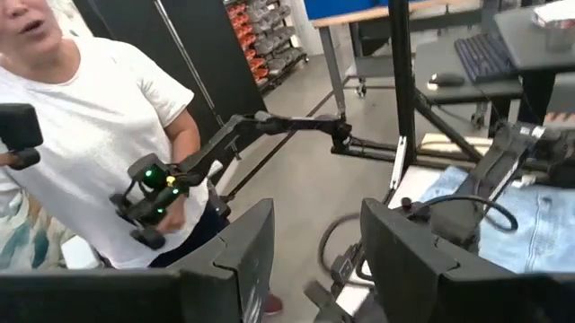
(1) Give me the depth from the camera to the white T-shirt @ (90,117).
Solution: 0.610 metres
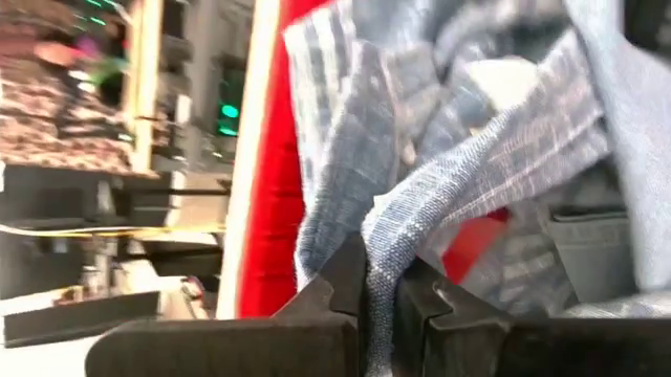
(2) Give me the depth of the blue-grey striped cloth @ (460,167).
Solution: 0.093 metres
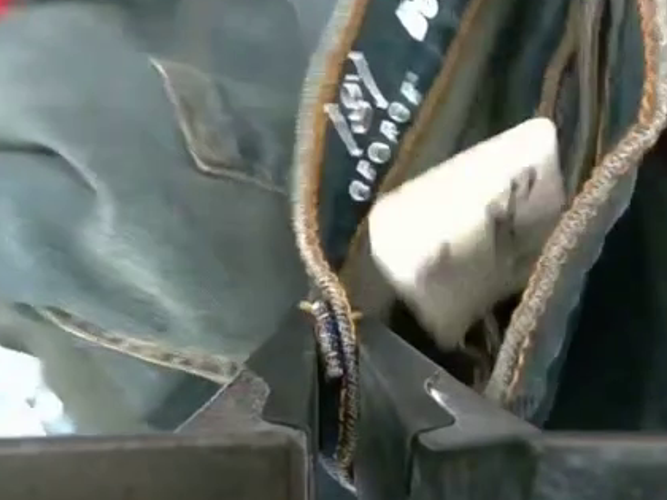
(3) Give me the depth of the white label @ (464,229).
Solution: 0.114 metres
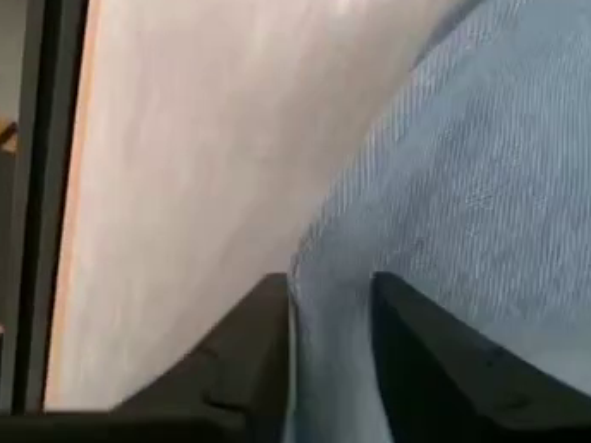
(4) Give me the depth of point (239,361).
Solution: 0.069 metres
